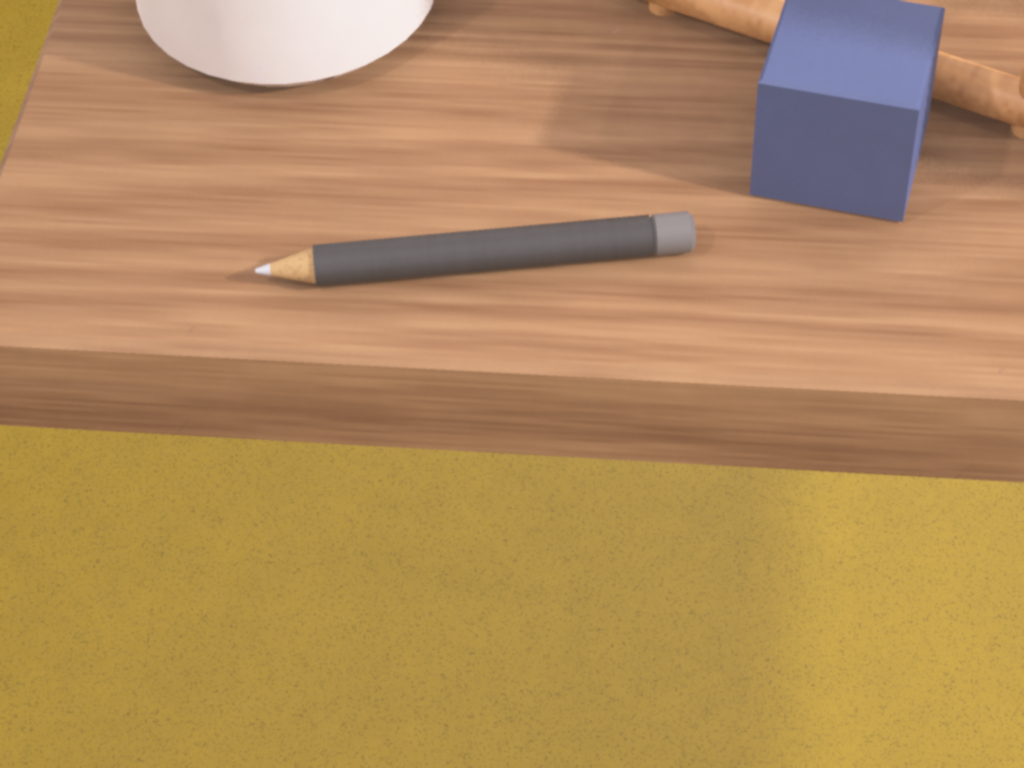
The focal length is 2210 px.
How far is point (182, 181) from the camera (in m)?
0.489
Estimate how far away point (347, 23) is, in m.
0.493
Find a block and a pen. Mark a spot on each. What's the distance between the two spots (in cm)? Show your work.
Block: pixel (845, 104), depth ~ 45.4 cm
Pen: pixel (489, 249), depth ~ 46.2 cm
Gap in the image plane ~ 7.9 cm
Depth gap = 46.2 - 45.4 = 0.8 cm
Distance = sqrt(gap in the image plane**2 + depth gap**2) = sqrt(7.9**2 + 0.8**2) = 7.9 cm
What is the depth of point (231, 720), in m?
1.375
